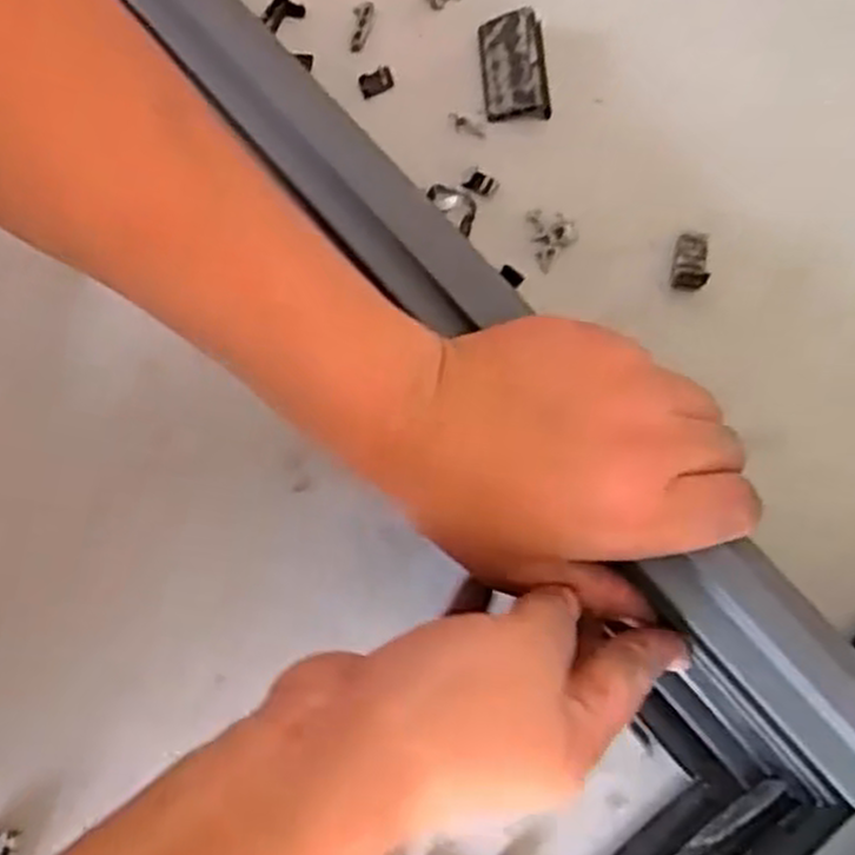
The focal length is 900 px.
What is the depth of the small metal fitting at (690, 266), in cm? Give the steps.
Edge pixels: (689, 232), (689, 293)
Real size ≈ 2.8 cm
Size in pixels = 293 - 232 = 61 px
Depth = focal length × real size / size in pixels = 900 × 2.8 / 61 = 41.3 cm
